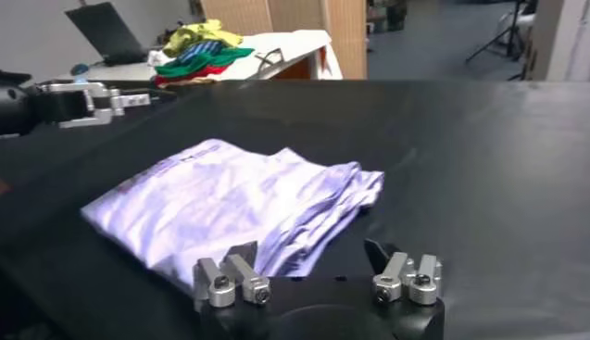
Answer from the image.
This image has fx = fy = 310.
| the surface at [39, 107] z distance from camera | 10 inches |
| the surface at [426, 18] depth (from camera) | 188 inches |
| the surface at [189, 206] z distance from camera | 12 inches |
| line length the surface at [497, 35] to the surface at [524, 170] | 135 inches |
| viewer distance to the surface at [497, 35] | 116 inches |
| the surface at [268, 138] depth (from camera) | 19 inches |
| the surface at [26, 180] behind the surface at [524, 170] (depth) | 8 inches |
